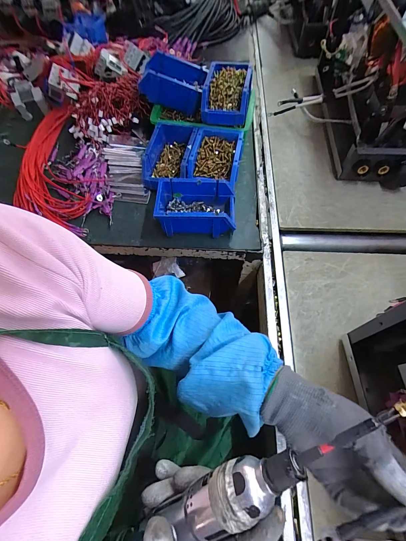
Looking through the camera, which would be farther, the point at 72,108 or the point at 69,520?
the point at 72,108

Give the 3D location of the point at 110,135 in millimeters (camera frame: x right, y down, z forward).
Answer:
(-230, -336, 638)

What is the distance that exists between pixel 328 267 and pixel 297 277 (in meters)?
0.071

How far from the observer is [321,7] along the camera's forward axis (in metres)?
1.014

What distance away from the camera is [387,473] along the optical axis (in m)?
0.213

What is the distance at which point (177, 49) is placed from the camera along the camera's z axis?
0.879m

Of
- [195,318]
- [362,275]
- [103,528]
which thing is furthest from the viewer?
[362,275]

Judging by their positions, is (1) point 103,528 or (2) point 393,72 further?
(2) point 393,72

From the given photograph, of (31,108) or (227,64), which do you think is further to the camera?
(31,108)

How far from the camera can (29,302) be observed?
18.6 cm

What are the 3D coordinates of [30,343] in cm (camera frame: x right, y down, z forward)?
(-12.6, 5.3, 18.7)

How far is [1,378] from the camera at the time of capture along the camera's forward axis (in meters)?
0.171

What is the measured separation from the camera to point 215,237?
554mm

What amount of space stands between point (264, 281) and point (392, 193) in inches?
15.90

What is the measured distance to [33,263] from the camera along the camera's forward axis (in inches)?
7.56

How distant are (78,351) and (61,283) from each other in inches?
2.42

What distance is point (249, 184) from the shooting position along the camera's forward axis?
625 mm

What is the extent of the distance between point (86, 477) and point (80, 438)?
0.033m

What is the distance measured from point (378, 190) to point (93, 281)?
0.690m

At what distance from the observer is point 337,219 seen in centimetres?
59.5

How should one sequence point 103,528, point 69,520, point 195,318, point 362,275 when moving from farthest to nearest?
point 362,275 → point 195,318 → point 103,528 → point 69,520

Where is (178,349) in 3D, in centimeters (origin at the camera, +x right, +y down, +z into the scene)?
(-3.0, 9.6, 31.4)

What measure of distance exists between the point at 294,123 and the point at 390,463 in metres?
0.823
